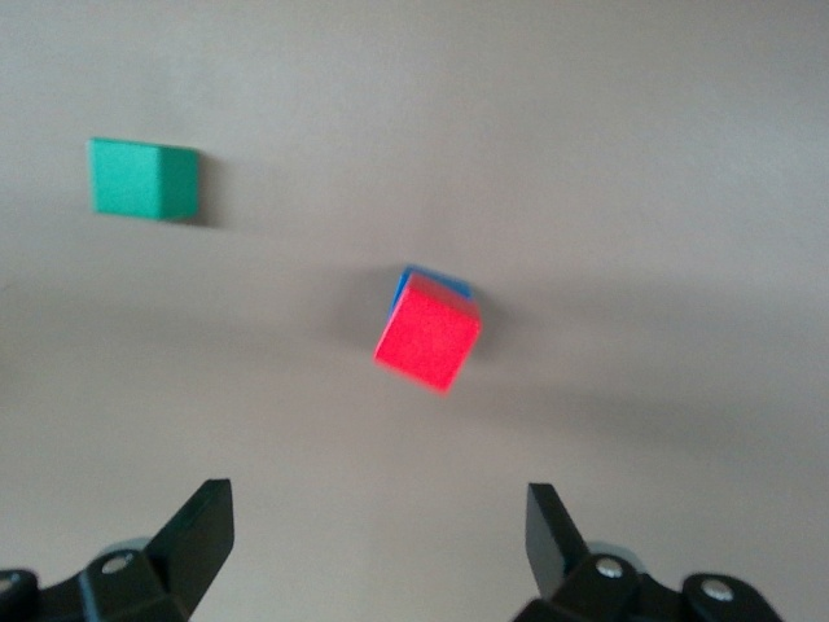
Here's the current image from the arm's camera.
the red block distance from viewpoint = 30.2 cm
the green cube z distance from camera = 32.1 cm
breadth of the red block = 5.2 cm
